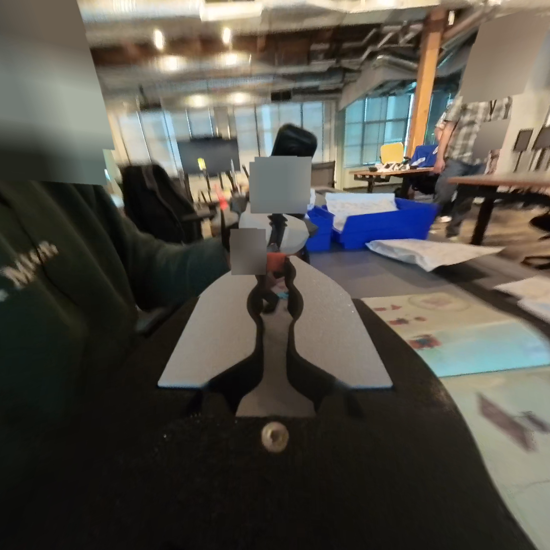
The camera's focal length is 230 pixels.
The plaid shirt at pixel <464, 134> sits 2278 mm from the camera.
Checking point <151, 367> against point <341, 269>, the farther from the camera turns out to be point <341, 269>.
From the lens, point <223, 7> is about 2600 mm away.
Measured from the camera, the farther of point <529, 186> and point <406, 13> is point <406, 13>.
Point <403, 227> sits 674 mm from the camera.
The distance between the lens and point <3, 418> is 153 mm.
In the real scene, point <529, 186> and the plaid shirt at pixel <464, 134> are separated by 1293 mm, point to point.
